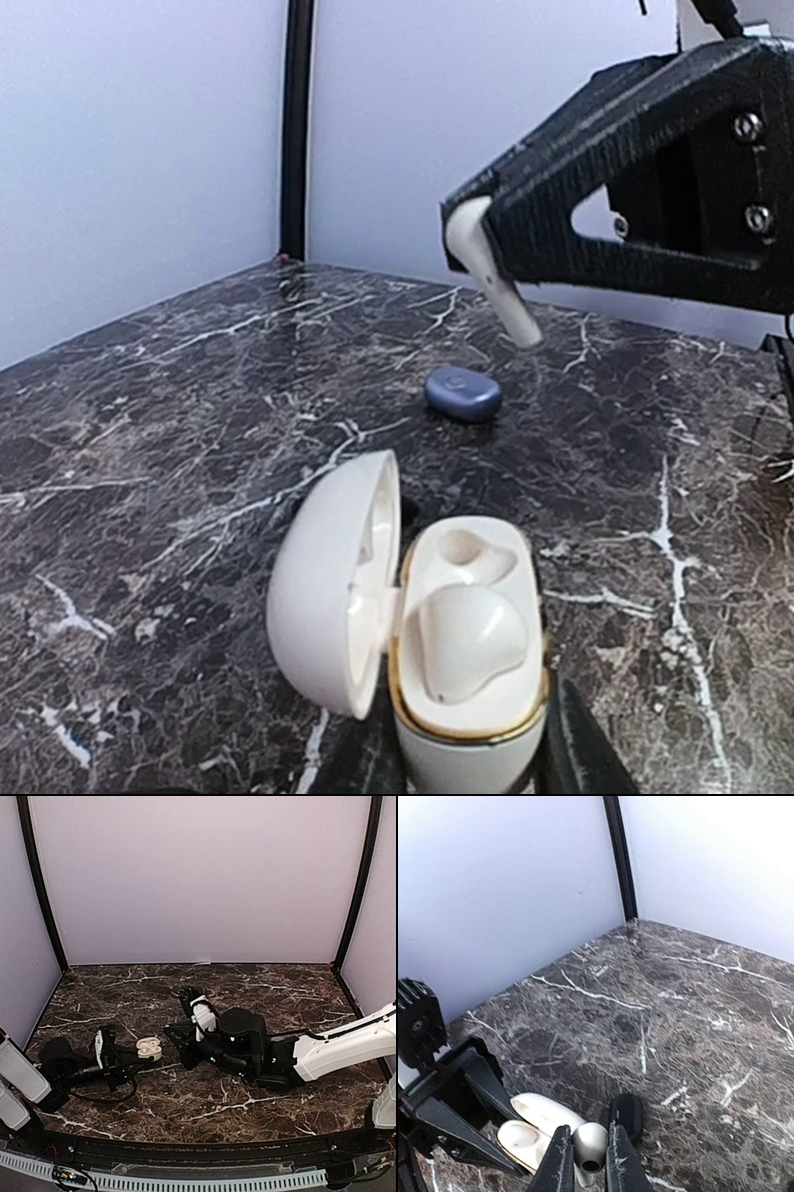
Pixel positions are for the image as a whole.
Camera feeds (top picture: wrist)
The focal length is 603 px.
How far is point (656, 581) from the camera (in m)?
0.309
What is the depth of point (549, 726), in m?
0.077
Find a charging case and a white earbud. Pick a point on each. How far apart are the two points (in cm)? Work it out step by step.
Charging case: at (458, 670), depth ≈ 7.1 cm
White earbud: at (491, 285), depth ≈ 11.3 cm
Offset across the image ≈ 5.6 cm
Depth offset = 11.3 - 7.1 = 4.2 cm
Total distance = √(offset across the image² + depth offset²) = √(5.6² + 4.2²) = 7.0 cm
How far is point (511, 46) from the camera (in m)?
0.703
